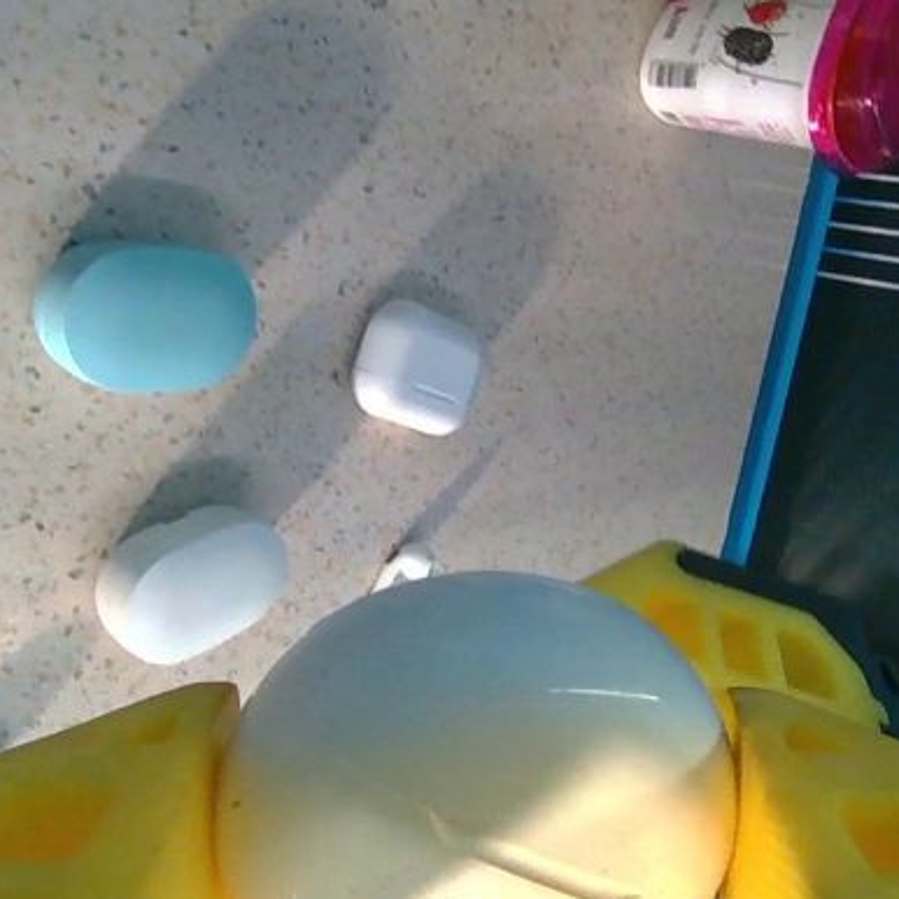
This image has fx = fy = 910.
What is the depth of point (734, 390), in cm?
59.9
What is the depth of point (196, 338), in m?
0.253
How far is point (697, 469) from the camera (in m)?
0.586
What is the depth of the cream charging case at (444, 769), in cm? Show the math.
Physical size ≈ 4.5 cm
Opposite edges: (224, 769), (732, 769)
Size in the image = 732 − 224 = 508 px
Depth = focal length × physical size ÷ size in the image = 910 × 4.5 ÷ 508 = 8.1 cm
